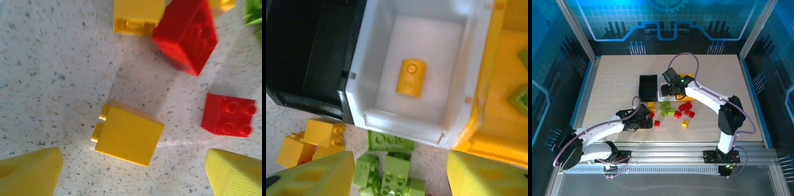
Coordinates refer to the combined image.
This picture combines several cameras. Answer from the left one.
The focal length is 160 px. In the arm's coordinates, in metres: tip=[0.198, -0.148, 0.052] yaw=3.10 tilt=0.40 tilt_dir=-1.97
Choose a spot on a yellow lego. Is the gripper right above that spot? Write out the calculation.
Yellow lego: at (129, 134)
Spot straight below the gripper: (130, 148)
Offset right in the picture: about 0.000 m
Offset up in the picture: about 0.009 m
Picture right, in the arm's axes = (cos(yaw), sin(yaw)) = (cos(3.10), sin(3.10)) = (-0.999, 0.042)
Picture up, in the arm's axes = (-sin(yaw), cos(yaw)) = (-0.042, -0.999)
Move = offset right * picture right + offset up * picture up = 0.000 * (-0.999, 0.042) + 0.009 * (-0.042, -0.999) = (0.000, -0.009) m
Target = tip + move = (0.198, -0.148) + (0.000, -0.009) = (0.198, -0.157) m
Length of the move = sqrt(0.000^2 + (-0.009)^2) = 0.009 m
Lined up (within 0.02 m)? 0.009 < 0.02, so yes
